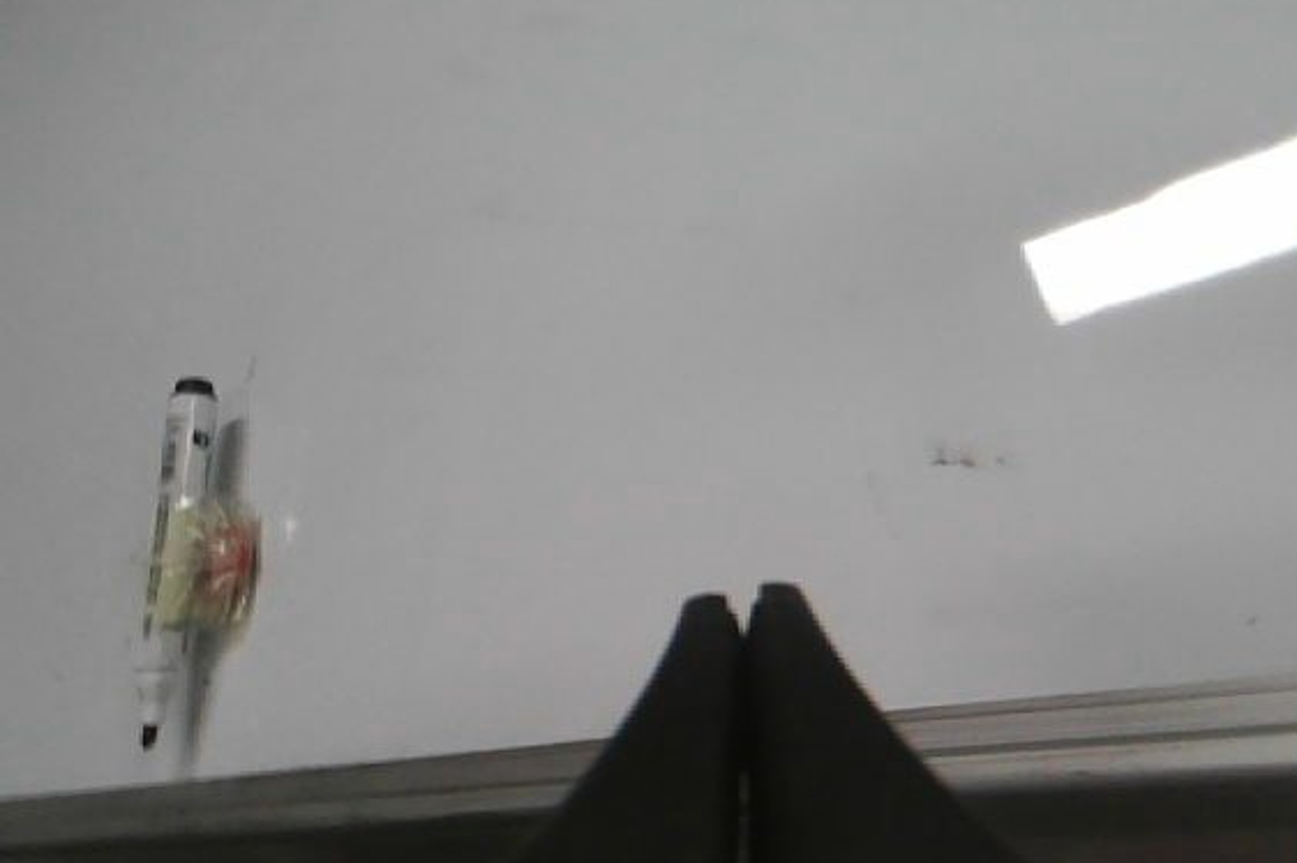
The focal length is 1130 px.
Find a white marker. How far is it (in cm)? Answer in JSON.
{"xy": [192, 404], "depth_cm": 41.6}
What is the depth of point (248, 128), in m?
0.493
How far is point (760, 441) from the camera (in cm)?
31.3
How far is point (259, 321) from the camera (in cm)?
44.9
